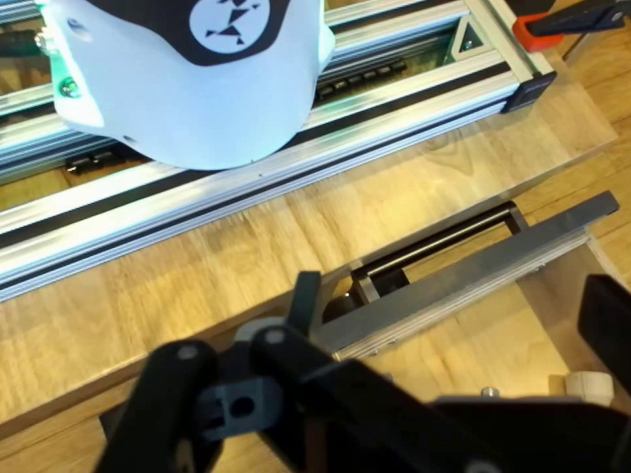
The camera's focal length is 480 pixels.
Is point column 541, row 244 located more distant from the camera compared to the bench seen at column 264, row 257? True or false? true
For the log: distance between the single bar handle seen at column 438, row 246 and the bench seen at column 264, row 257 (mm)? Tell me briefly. Roughly 161 mm.
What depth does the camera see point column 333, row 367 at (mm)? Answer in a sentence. That's 97 mm.
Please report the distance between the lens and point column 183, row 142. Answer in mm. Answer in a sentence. It's 291 mm away.
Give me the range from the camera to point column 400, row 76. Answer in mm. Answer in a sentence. It's 395 mm away.
